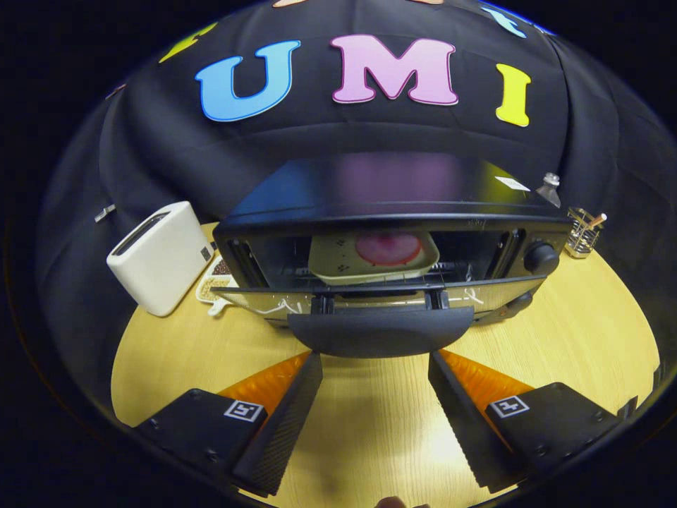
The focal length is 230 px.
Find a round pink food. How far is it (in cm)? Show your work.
Pixel: (388, 249)
Edge pixels: (356, 249), (420, 249)
Size in pixels = 420 - 356 = 64 px
Physical size ~ 7.9 cm
Distance from the camera = focal length * physical size / size in pixels = 230 * 7.9 / 64 = 28.4 cm
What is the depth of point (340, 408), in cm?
19.9
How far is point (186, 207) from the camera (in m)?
0.31
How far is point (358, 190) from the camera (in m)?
0.18
